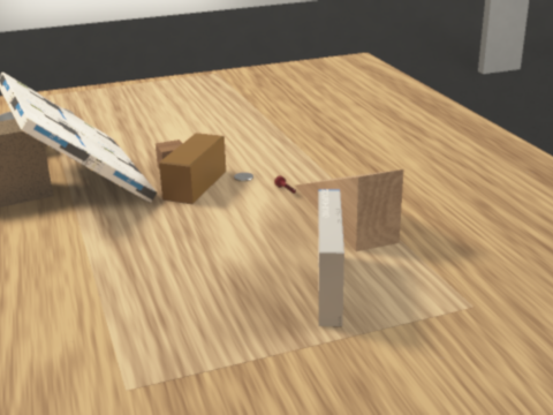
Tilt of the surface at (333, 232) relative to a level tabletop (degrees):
0 degrees
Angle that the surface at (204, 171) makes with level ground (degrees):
90 degrees
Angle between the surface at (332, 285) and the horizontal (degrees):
90 degrees
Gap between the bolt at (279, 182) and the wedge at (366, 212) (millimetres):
8 mm
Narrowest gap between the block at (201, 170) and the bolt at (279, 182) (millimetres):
62 mm
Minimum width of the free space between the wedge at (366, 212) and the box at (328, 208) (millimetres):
16 mm
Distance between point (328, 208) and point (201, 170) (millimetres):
198 mm
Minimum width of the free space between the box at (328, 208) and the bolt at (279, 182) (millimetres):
116 mm
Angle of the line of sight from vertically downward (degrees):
64 degrees
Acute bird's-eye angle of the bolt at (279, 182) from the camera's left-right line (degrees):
60 degrees
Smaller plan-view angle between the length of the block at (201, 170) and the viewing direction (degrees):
20 degrees
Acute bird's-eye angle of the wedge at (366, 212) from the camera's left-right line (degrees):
70 degrees
